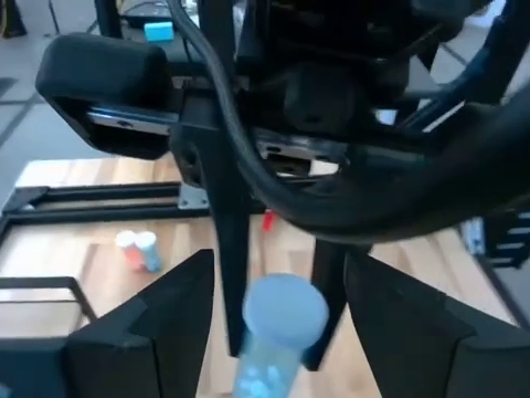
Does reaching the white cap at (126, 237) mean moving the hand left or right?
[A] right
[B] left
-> [B] left
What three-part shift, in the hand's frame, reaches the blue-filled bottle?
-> Right by 0.2 cm, then down by 1.5 cm, then back by 0.2 cm.
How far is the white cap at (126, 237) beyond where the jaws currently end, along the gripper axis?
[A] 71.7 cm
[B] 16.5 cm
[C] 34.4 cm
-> [C] 34.4 cm
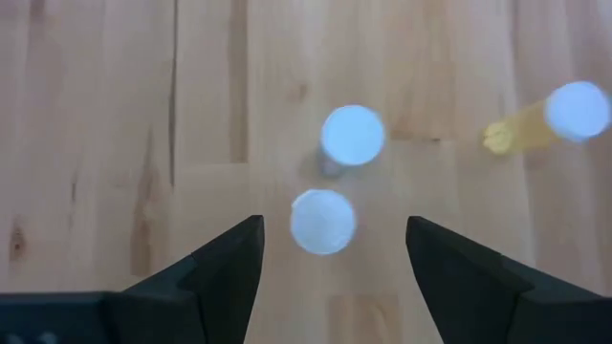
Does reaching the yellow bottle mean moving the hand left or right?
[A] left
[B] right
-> [B] right
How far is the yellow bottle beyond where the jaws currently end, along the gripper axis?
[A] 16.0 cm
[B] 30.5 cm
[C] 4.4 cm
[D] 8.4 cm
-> [C] 4.4 cm
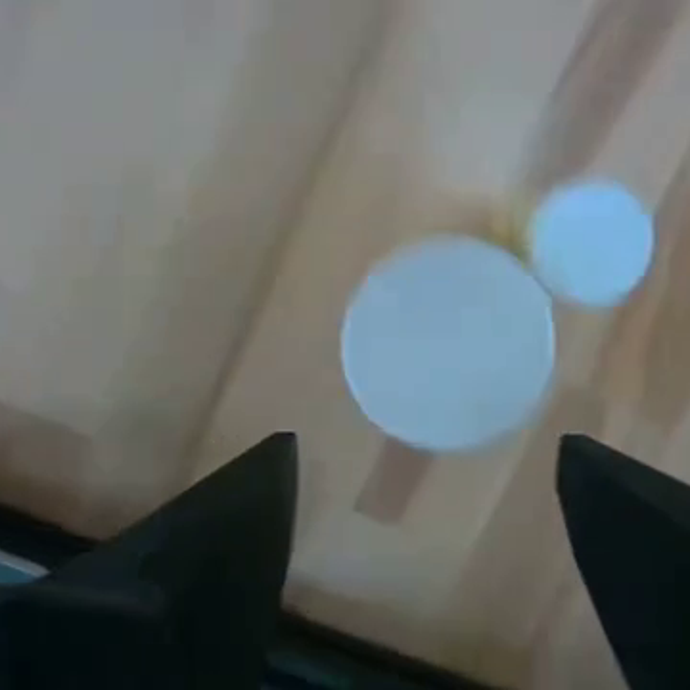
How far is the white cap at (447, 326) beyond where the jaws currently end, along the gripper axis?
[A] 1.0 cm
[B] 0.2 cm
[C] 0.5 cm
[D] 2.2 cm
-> [D] 2.2 cm
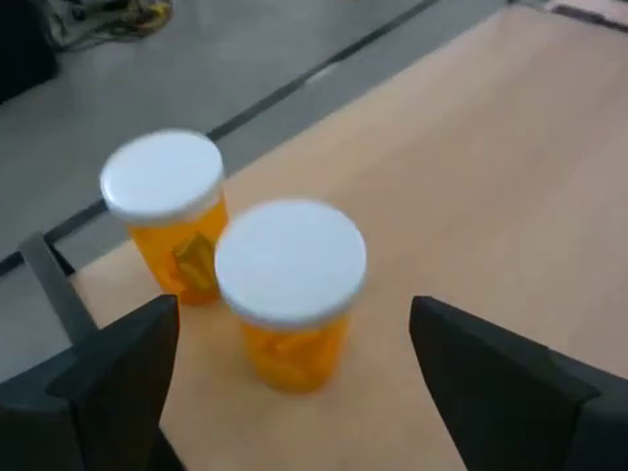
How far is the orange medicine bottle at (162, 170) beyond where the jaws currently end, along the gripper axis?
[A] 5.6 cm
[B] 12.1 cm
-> [A] 5.6 cm
